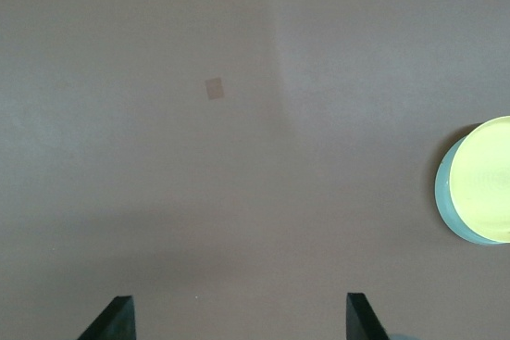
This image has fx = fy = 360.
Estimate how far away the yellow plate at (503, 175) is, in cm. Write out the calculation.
Physical size ≈ 18.3 cm
Opposite edges: (503, 117), (503, 242)
Size in the image = 242 - 117 = 125 px
Distance = focal length * physical size / size in the image = 360 * 18.3 / 125 = 52.7 cm
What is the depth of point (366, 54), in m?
0.533
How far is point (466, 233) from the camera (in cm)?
53.0
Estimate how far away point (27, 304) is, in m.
0.543
